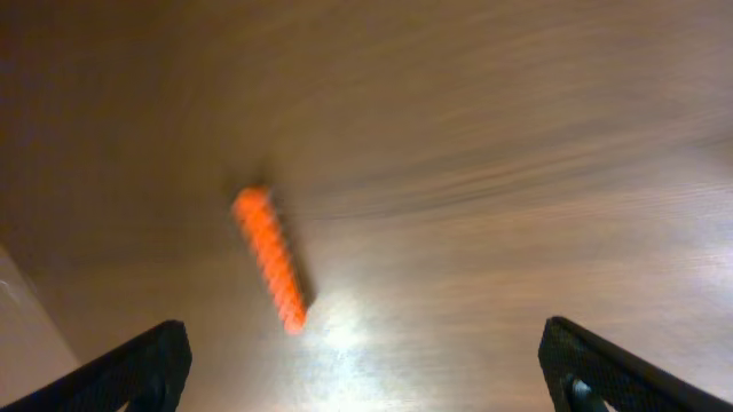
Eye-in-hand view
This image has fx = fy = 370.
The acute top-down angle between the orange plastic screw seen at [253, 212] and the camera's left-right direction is 75 deg.
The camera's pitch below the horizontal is 65 deg.
